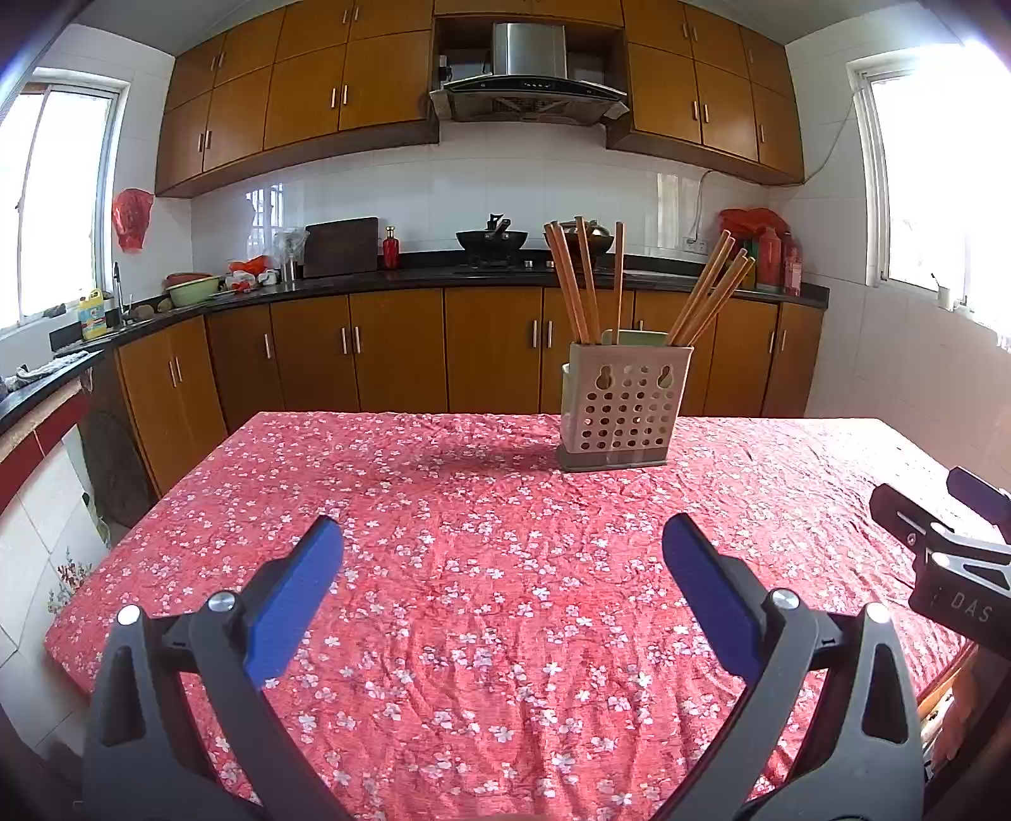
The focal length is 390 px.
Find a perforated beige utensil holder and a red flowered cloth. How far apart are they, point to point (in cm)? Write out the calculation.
Perforated beige utensil holder: pixel (623, 391), depth ≈ 38.5 cm
Red flowered cloth: pixel (503, 648), depth ≈ 21.8 cm
Gap across the image ≈ 21.2 cm
Depth gap = 38.5 - 21.8 = 16.7 cm
Straight-line distance = √(gap across the image² + depth gap²) = √(21.2² + 16.7²) = 27.0 cm
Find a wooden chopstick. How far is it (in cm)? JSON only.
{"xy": [725, 246], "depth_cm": 29.7}
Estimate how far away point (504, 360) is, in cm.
155.1
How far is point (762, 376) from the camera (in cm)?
162.5
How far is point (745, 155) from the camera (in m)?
1.371
